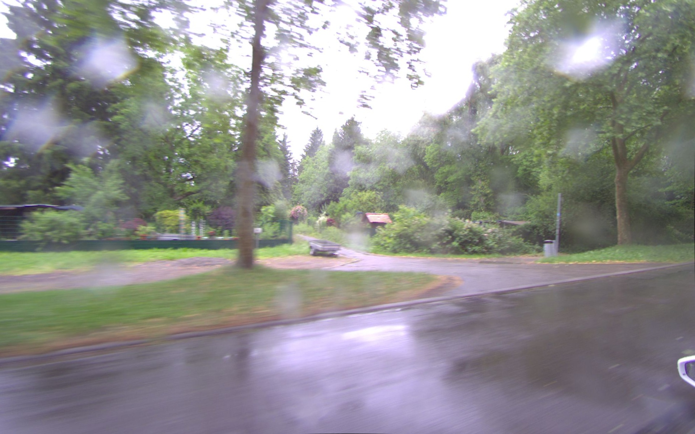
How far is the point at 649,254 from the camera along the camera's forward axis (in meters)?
13.7

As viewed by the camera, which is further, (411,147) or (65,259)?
(411,147)

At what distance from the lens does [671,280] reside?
8.67 m

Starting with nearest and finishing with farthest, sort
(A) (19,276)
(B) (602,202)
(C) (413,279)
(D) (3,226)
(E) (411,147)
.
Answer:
(C) (413,279)
(A) (19,276)
(D) (3,226)
(B) (602,202)
(E) (411,147)

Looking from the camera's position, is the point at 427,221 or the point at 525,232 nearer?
the point at 427,221

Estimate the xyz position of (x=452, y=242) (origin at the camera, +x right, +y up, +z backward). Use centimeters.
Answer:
(637, -138, -2212)

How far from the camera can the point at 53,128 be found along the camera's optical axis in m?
26.2

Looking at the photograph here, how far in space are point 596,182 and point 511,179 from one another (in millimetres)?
21436

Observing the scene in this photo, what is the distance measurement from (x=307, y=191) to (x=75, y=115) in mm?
49038

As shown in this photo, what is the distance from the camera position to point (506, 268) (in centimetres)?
1053

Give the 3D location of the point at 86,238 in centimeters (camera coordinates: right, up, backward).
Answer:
(-1476, -101, -1993)

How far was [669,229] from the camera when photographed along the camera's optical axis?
40.3 metres

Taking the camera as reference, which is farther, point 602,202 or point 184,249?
point 602,202

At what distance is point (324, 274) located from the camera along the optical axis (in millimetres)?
7743

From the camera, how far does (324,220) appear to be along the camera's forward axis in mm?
38598

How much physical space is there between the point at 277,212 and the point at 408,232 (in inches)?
457

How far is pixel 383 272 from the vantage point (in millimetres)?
8374

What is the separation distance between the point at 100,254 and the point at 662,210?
45.7m

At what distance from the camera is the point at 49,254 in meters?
16.7

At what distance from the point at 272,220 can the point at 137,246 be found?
1016 cm

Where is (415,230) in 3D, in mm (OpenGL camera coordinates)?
(4181, -667, -22735)

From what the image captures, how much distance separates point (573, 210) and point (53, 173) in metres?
36.8

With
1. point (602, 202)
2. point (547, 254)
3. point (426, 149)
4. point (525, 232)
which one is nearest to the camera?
point (547, 254)
